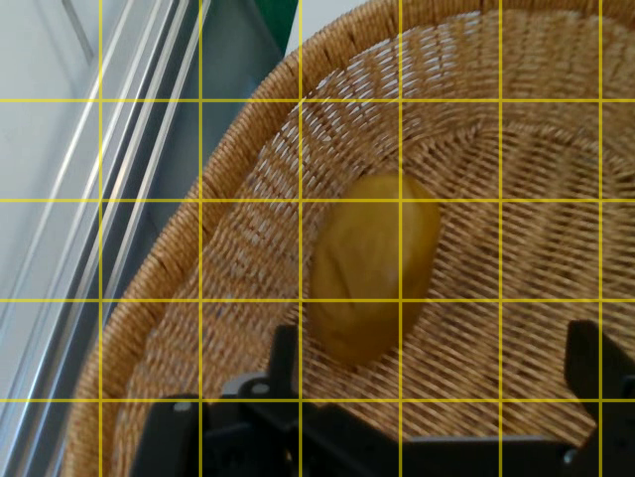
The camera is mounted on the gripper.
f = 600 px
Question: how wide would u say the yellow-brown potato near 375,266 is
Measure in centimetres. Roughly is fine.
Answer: That'd be about 5 cm.

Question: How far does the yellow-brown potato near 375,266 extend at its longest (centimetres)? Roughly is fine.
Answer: around 9 cm

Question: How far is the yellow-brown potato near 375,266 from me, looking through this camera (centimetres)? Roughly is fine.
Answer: About 26 cm.

